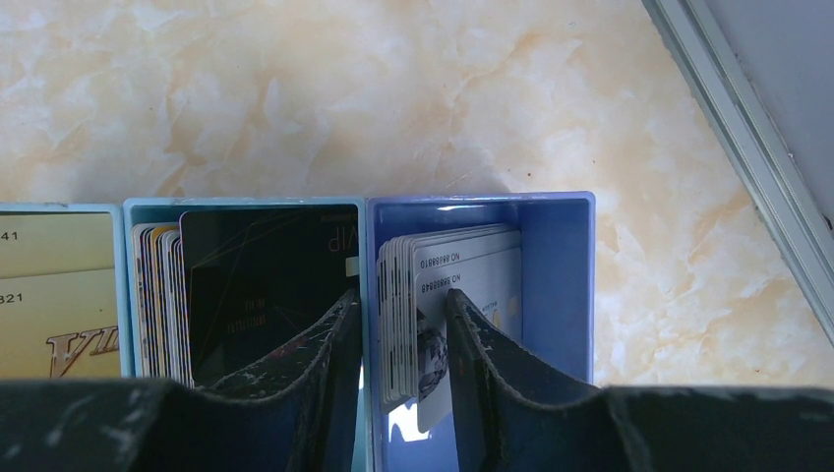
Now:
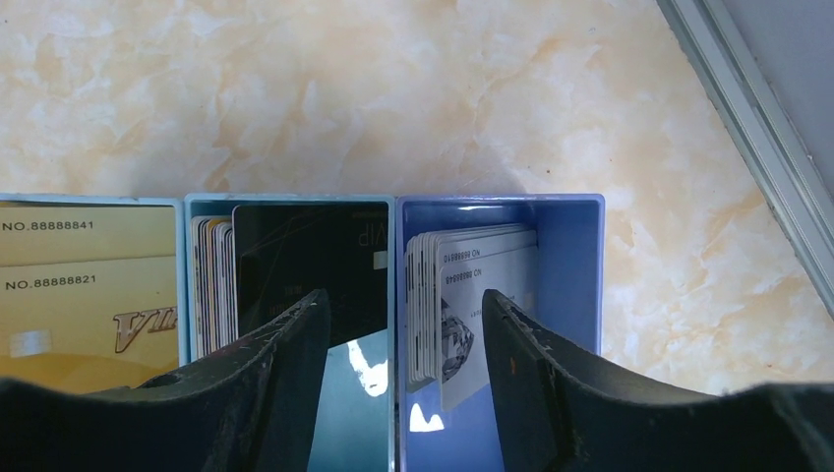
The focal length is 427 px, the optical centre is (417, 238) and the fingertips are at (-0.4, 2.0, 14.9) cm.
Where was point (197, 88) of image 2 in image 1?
[145, 89]
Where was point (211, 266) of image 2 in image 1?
[158, 281]
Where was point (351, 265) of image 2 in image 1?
[320, 274]
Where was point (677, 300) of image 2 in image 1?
[664, 306]
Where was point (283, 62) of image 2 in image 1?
[241, 59]
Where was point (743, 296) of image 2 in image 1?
[730, 300]
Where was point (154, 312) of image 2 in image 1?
[97, 332]
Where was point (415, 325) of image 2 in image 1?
[389, 339]
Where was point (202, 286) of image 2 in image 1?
[147, 303]
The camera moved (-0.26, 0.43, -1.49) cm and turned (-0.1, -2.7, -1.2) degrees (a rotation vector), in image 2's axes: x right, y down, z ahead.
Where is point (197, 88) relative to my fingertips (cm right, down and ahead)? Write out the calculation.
Same point in image 1: (145, 89)
Lens distortion: small
With the camera's turn undone = (145, 89) rotated by (0.1, 2.7, 1.2) degrees = (175, 87)
Shift in x = 175 - 197 = -22 px
Pixels from centre = 175 - 417 = -242 px
Depth = (focal length * move right - pixels from centre * move ahead) / shift = (427 * (-0.26) - (-242) * (-1.49)) / (-22) = (-111.02 - 360.58) / (-22) = -471.6 / (-22) = 21.4 cm
Right of the camera = (x - centre x) * depth / focal length = (197 - 417) * 21.4 / 427 = -11.0 cm
Down from the camera = (y - centre y) * depth / focal length = (88 - 238) * 21.4 / 427 = -7.5 cm
From the fingertips = (right, down, depth) - fingertips = (-11.0, -7.5, 21.4) - (-0.4, 2.0, 14.9) = (-10.6, -9.5, 6.5) cm
Between the fingers? no
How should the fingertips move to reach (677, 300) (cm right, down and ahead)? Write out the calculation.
Same point in image 1: (664, 306)
Lens distortion: small
With the camera's turn undone = (664, 306) rotated by (0.1, 2.7, 1.2) degrees = (690, 313)
Shift in x = 690 - 677 = 13 px
Pixels from centre = 690 - 417 = 273 px
Depth = (focal length * move right - pixels from centre * move ahead) / shift = (427 * (-0.26) - 273 * (-1.49)) / 13 = (-111.02 - (-406.77)) / 13 = 295.75 / 13 = 22.8 cm
Right of the camera = (x - centre x) * depth / focal length = (677 - 417) * 22.8 / 427 = 13.9 cm
Down from the camera = (y - centre y) * depth / focal length = (300 - 238) * 22.8 / 427 = 3.3 cm
From the fingertips = (right, down, depth) - fingertips = (13.9, 3.3, 22.8) - (-0.4, 2.0, 14.9) = (14.3, 1.3, 7.9) cm
Between the fingers? no
